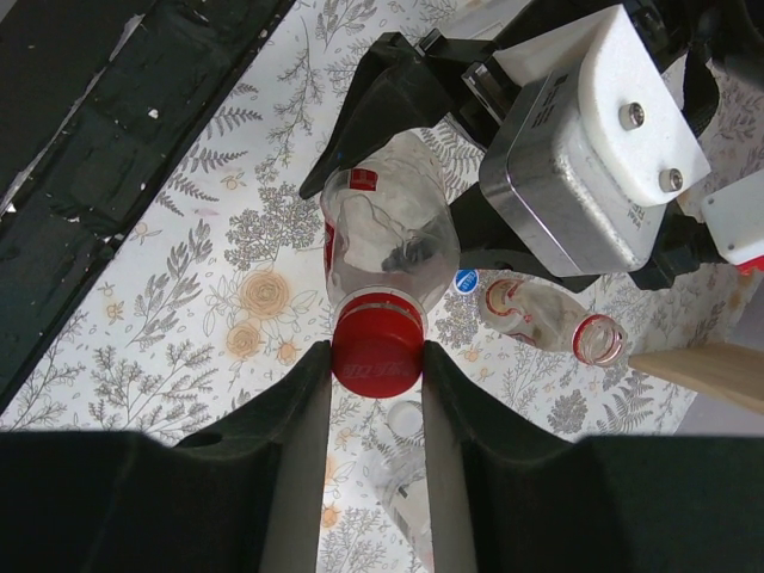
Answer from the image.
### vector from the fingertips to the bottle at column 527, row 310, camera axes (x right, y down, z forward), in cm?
(13.2, -0.2, 27.4)

